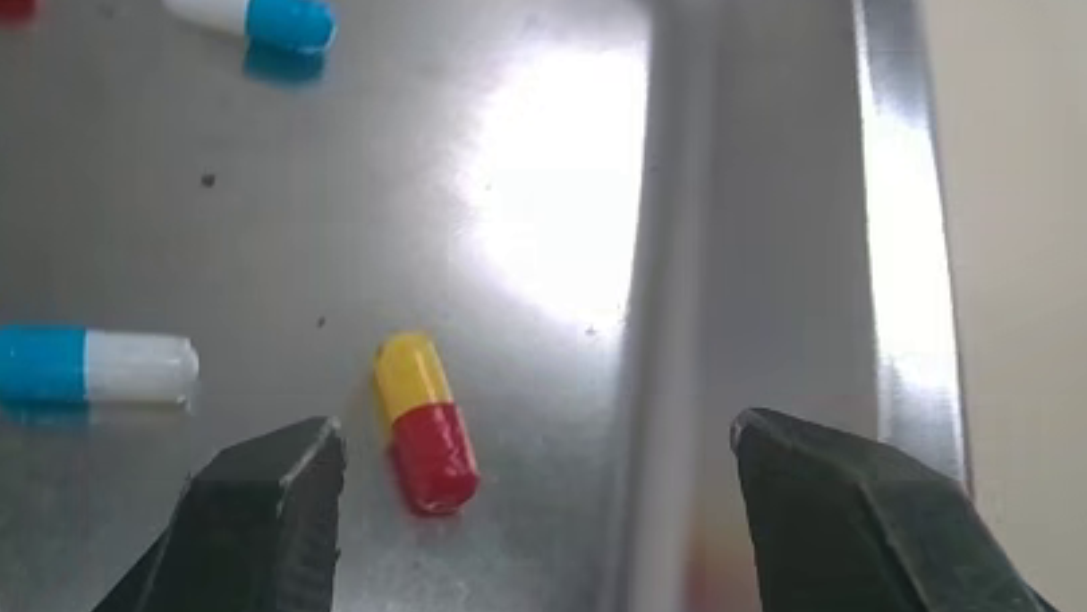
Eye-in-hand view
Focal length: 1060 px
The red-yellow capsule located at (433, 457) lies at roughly 0.112 meters from the camera.
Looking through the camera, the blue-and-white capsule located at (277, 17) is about 0.138 meters away.
